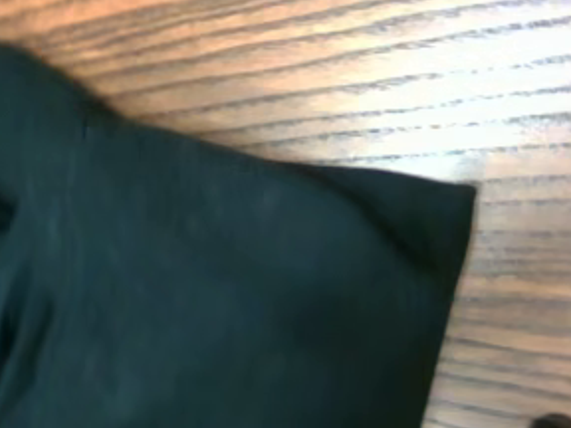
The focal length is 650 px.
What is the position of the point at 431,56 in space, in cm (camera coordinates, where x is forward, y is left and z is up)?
(21.7, -4.9, 5.3)

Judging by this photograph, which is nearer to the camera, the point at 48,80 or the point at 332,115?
the point at 332,115

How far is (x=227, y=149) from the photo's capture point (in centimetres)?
22.6

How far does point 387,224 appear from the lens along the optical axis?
0.22 metres

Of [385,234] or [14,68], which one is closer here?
[385,234]

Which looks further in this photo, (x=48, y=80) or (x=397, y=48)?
(x=48, y=80)

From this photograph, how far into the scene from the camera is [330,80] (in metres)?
0.23

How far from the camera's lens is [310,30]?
0.23 meters

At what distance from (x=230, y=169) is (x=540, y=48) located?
0.11 meters

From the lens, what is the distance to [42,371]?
230 millimetres

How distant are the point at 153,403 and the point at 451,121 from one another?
0.14 metres

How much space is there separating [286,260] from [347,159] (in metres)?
0.04

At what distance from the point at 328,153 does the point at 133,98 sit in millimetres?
81

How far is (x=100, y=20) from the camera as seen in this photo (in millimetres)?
253

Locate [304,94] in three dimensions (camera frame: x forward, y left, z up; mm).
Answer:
(230, -7, 43)

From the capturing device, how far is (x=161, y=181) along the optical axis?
220mm

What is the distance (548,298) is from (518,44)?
0.08 meters

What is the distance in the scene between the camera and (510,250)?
213mm

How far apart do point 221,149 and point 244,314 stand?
0.190 ft

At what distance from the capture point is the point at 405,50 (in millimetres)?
219

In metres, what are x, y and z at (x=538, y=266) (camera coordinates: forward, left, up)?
(0.211, -0.081, -0.017)
